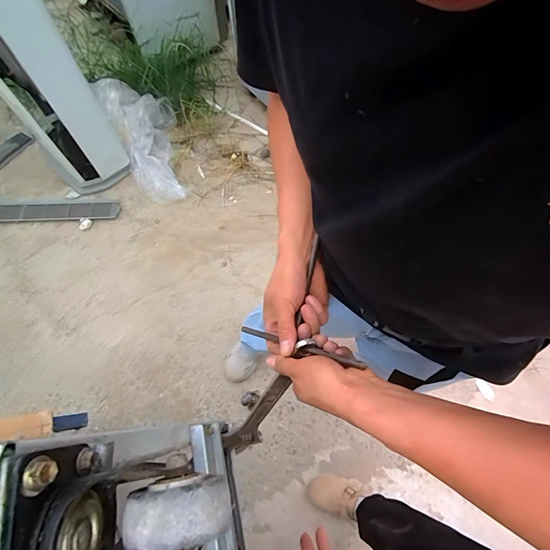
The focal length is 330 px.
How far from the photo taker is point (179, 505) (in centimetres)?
14.4

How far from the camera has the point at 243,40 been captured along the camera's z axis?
1.240 ft

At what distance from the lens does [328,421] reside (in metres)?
1.19

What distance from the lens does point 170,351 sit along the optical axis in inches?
50.51

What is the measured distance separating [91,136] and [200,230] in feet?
1.93

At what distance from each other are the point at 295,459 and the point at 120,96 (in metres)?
1.68

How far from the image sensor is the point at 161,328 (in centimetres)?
131.8

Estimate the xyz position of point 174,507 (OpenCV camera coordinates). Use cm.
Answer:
(-4.3, 9.9, 14.3)

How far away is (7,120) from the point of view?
5.458 feet

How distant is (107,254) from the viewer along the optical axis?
1.41 meters

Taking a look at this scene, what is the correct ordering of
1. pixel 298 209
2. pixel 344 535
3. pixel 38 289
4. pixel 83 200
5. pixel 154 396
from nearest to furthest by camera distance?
1. pixel 298 209
2. pixel 344 535
3. pixel 154 396
4. pixel 38 289
5. pixel 83 200

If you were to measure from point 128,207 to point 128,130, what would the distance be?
0.35 m

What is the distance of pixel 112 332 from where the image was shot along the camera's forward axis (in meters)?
1.30

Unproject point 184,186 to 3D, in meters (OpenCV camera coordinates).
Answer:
(-0.420, -0.412, 1.562)

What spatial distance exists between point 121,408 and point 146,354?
20.0 centimetres

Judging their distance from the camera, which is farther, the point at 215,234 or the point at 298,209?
the point at 215,234

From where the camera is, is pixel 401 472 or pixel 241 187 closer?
pixel 401 472

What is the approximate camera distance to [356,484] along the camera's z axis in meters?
1.08

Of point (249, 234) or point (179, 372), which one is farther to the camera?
point (249, 234)

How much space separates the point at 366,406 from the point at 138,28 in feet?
6.06

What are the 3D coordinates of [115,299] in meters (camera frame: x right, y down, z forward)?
(-0.645, 0.100, 1.350)

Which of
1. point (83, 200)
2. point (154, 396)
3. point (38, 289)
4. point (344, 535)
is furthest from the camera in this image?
point (83, 200)

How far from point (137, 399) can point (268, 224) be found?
863 millimetres
